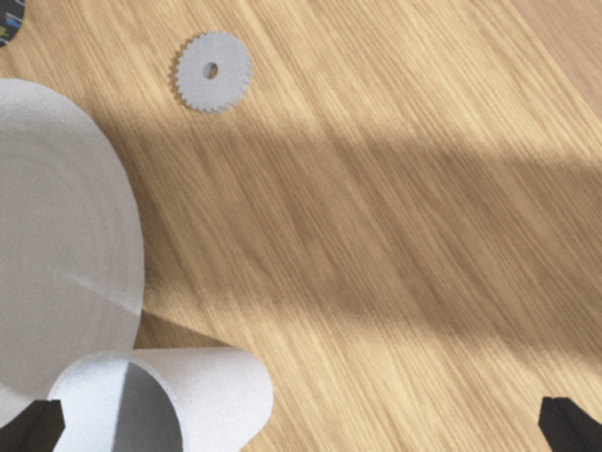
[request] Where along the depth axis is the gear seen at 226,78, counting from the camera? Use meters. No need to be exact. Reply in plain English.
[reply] The gear seen at 226,78 is at a depth of 0.35 meters.
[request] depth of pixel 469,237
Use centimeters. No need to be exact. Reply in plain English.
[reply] The distance from the camera to pixel 469,237 is 30 centimeters.
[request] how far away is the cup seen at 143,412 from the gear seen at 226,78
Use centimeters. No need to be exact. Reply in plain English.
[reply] Between the gear seen at 226,78 and the cup seen at 143,412, the distance is 19 centimeters.
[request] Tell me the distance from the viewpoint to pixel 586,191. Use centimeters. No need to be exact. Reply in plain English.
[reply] Pixel 586,191 lies at roughly 28 centimeters from the camera.
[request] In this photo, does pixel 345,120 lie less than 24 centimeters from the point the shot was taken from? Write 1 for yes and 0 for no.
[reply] 0
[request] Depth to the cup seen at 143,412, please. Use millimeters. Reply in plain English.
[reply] The distance between the lens and the cup seen at 143,412 is 309 millimeters.
